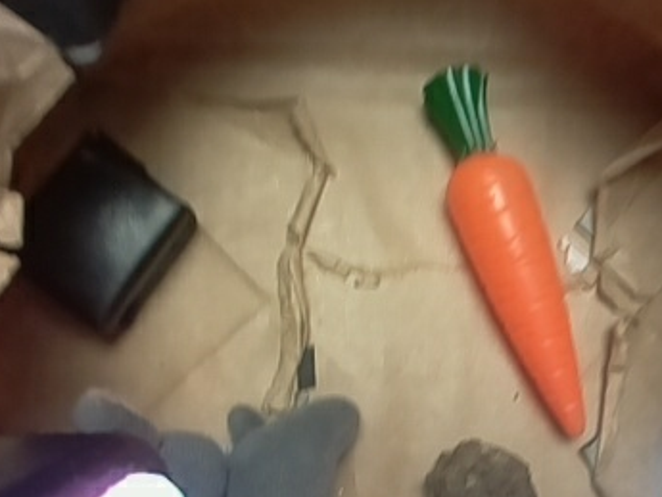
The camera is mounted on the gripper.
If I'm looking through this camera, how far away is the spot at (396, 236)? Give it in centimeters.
Approx. 22.4cm
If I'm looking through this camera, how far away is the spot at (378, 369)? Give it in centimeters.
Approx. 21.3cm
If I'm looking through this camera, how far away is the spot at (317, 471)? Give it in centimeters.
Approx. 18.8cm
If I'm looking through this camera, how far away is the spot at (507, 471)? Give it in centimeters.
Approx. 18.5cm
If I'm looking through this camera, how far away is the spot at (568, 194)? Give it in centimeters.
Approx. 22.4cm
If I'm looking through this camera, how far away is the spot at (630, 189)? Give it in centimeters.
Approx. 22.2cm
